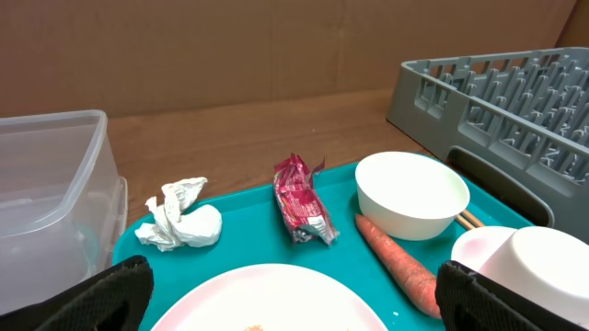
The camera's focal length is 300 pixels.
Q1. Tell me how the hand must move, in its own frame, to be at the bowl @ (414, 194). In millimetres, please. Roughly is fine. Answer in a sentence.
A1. The TCP reaches the bowl @ (414, 194) after a tool-frame translation of 138 millimeters to the right, 109 millimeters down and 226 millimeters forward.

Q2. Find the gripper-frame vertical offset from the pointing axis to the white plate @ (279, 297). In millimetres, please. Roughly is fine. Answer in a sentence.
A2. The TCP, moving up or down in the tool frame to center on the white plate @ (279, 297), needs to go 137 millimeters down.

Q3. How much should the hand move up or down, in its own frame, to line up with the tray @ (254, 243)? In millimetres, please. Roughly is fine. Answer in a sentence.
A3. The TCP, moving up or down in gripper coordinates to center on the tray @ (254, 243), needs to go 137 millimeters down.

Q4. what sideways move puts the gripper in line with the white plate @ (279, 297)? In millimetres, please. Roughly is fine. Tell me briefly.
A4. Close to 13 millimeters to the left.

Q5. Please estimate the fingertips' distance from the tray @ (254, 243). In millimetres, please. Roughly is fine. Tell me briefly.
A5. Close to 225 millimeters.

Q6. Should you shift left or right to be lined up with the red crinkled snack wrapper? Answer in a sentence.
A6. It's right for the red crinkled snack wrapper.

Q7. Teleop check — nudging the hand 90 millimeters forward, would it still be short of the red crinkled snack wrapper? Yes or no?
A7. Yes

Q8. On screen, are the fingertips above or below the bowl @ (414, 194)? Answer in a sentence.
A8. The fingertips appear below the bowl @ (414, 194) in the image.

